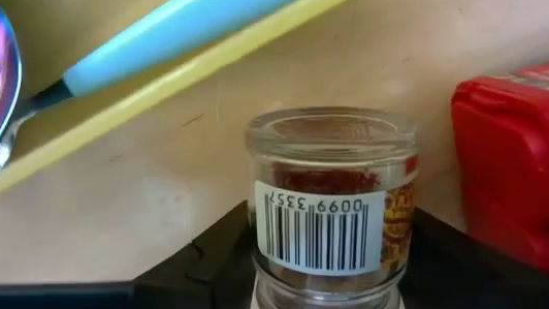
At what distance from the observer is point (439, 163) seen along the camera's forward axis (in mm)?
96

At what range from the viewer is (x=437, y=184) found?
0.322 feet

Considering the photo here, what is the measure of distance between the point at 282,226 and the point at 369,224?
0.018 m

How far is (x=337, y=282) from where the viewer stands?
0.229ft

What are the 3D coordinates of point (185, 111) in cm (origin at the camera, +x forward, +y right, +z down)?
(9.9, -2.6, -1.3)

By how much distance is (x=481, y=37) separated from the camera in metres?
0.084

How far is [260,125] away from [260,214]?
2.0 centimetres

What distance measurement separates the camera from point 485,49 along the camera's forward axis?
0.278ft

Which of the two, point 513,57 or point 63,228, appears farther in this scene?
point 63,228

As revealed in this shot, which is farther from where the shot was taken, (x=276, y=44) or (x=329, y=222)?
(x=276, y=44)

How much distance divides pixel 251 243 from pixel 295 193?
2.4 cm

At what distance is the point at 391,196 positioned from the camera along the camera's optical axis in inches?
2.64

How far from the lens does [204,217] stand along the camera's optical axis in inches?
4.34

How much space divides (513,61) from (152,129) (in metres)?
0.103

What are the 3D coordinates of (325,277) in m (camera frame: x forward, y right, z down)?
(0.070, 0.011, 0.026)

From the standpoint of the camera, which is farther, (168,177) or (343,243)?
(168,177)

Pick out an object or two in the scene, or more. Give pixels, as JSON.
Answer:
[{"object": "blue-handled spoon", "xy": [179, 29]}, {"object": "small glass spice jar", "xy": [331, 216]}]

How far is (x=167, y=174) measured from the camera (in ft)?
0.348
